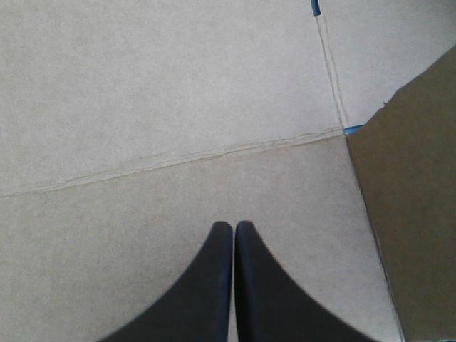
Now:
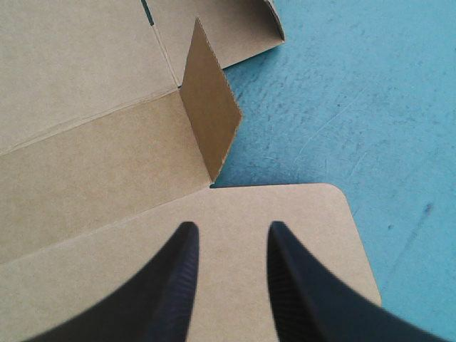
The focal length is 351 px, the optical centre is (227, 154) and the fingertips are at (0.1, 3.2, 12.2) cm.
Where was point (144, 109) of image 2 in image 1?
[278, 157]
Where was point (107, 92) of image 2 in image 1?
[222, 120]
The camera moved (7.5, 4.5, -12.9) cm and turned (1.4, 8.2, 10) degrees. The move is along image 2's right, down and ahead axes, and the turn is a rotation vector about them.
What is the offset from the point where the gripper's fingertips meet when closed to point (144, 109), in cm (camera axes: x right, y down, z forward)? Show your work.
Match in image 1: (278, 157)
Lens distortion: small
Corrected for the turn = (278, 157) rotated by (-1.4, -8.2, -10) degrees = (228, 161)
Shift in x = 228 - 144 = 84 px
Pixels from centre = 228 - 227 = 1 px
Depth = (focal length × move right - pixels from centre × move ahead) / shift = (351 × 7.5 - 1 × (-12.9)) / 84 = (2632.5 - (-12.9)) / 84 = 2645.4 / 84 = 31.5 cm
Right of the camera = (x - centre x) × depth / focal length = (144 - 227) × 31.5 / 351 = -7.4 cm
Down from the camera = (y - centre y) × depth / focal length = (109 - 154) × 31.5 / 351 = -4.0 cm
Offset = (right, down, depth) - fingertips = (-7.4, -4.0, 31.5) - (0.1, 3.2, 12.2) = (-7.5, -7.2, 19.3) cm
Is that point where the fingertips would close? no
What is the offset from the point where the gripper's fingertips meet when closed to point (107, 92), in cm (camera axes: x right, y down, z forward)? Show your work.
Match in image 1: (222, 120)
Lens distortion: small
Corrected for the turn = (222, 120) rotated by (-1.4, -8.2, -10) degrees = (166, 134)
Shift in x = 166 - 107 = 59 px
Pixels from centre = 166 - 227 = -61 px
Depth = (focal length × move right - pixels from centre × move ahead) / shift = (351 × 7.5 - (-61) × (-12.9)) / 59 = (2632.5 - 786.9) / 59 = 1845.6 / 59 = 31.3 cm
Right of the camera ≈ -10.5 cm
Down from the camera ≈ -5.4 cm
Offset = (right, down, depth) - fingertips = (-10.5, -5.4, 31.3) - (0.1, 3.2, 12.2) = (-10.6, -8.6, 19.1) cm
Is that point where the fingertips would close? no
